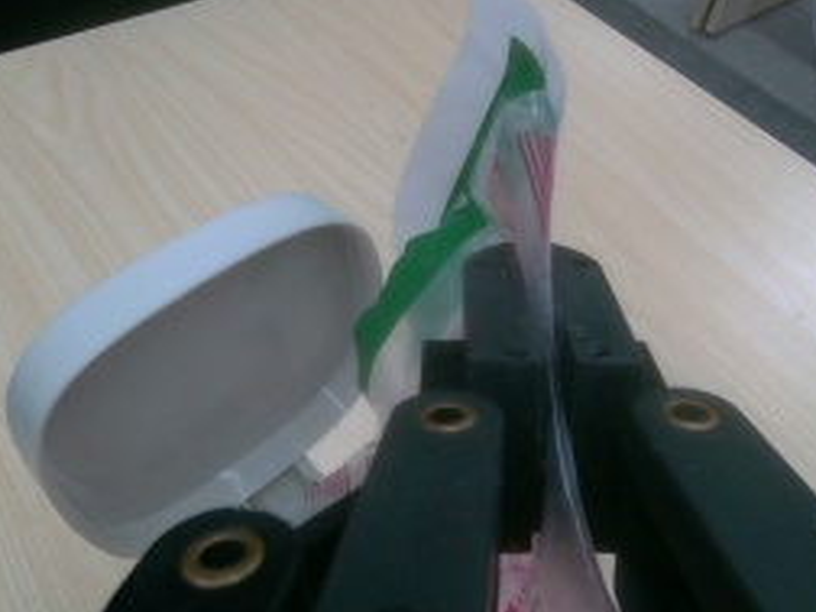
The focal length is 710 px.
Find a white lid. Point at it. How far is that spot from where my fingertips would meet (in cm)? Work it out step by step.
Where the fingertips would meet: at (514, 294), depth ≈ 11.2 cm
White lid: at (179, 386), depth ≈ 12.9 cm
Ahead = object depth - fingertip depth = 12.9 - 11.2 = 1.7 cm
Right of the fingertips ≈ -6.0 cm
Down from the fingertips ≈ 1.8 cm
Distance = √(ahead² + right² + down²) = √(1.7² + (-6.0)² + 1.8²) = 6.5 cm
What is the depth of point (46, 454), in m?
0.110
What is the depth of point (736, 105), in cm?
162.9
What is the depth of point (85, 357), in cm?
10.6
